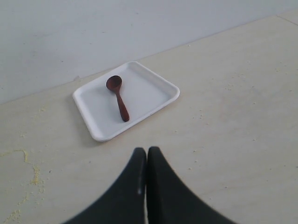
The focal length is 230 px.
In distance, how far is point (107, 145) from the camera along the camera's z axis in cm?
41.8

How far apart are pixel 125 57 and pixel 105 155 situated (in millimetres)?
355

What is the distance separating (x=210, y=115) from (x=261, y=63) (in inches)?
7.21

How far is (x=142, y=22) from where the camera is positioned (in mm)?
622

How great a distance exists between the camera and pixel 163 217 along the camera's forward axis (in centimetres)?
6.2

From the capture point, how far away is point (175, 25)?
0.636 m

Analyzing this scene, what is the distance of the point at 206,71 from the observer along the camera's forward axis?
51.7cm

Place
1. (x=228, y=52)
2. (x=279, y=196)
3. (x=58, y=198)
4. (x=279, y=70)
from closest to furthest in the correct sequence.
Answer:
(x=279, y=196) < (x=58, y=198) < (x=279, y=70) < (x=228, y=52)

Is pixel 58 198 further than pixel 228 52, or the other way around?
pixel 228 52

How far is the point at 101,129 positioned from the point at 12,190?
0.594ft

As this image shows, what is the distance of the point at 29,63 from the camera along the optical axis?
65.8 cm

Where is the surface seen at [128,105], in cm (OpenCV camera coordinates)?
(-4.3, 0.6, 50.2)

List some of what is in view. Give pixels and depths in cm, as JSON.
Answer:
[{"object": "tray", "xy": [149, 91], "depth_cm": 52.1}, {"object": "wooden spoon", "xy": [119, 102], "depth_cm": 50.0}]

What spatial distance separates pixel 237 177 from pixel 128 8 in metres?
0.483

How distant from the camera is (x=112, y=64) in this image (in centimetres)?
68.4

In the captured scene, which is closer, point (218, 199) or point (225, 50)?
point (218, 199)

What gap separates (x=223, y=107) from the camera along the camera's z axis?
0.407 metres

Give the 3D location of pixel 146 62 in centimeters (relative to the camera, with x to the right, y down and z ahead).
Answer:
(-0.4, -11.2, 65.1)
